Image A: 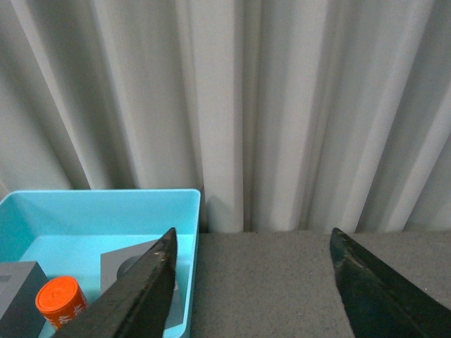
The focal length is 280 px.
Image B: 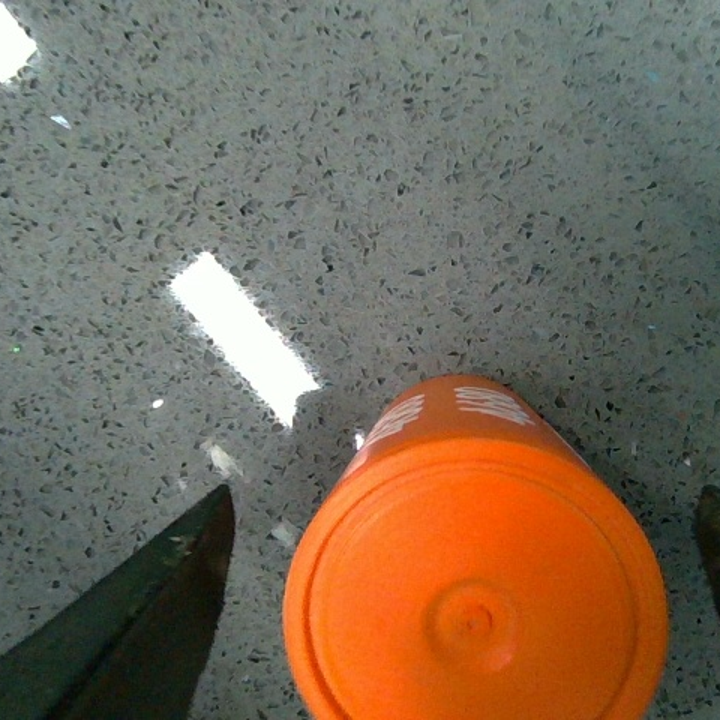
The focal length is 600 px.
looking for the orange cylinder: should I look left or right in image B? Right
